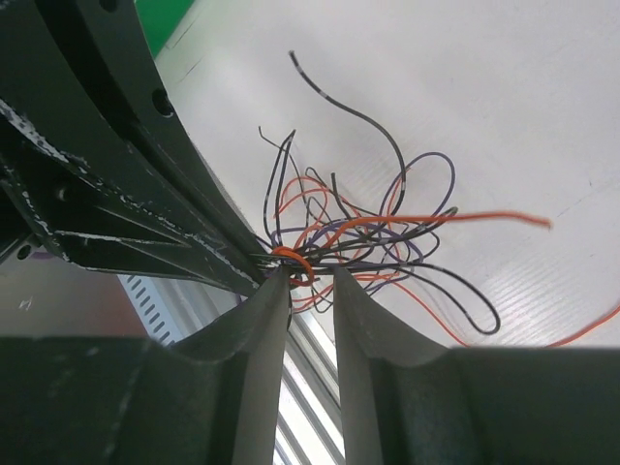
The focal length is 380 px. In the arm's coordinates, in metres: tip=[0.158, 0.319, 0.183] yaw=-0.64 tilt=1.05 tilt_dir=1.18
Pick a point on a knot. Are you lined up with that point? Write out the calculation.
Knot: at (283, 251)
Spot straight below the gripper: (392, 281)
Error right in the image ≈ -0.012 m
Error up in the image ≈ 0.013 m
Image right, in the arm's axes = (cos(yaw), sin(yaw)) = (cos(-0.64), sin(-0.64)) = (0.802, -0.597)
Image up, in the arm's axes = (-sin(yaw), cos(yaw)) = (0.597, 0.802)
Move = error right × image right + error up × image up = -0.012 × (0.802, -0.597) + 0.013 × (0.597, 0.802) = (-0.002, 0.018) m
Goal = tip + move = (0.158, 0.319) + (-0.002, 0.018) = (0.156, 0.337) m
Length of the move = √((-0.002)² + 0.018²) = 0.018 m
Lined up (within 0.02 m)? 0.018 < 0.02, so yes
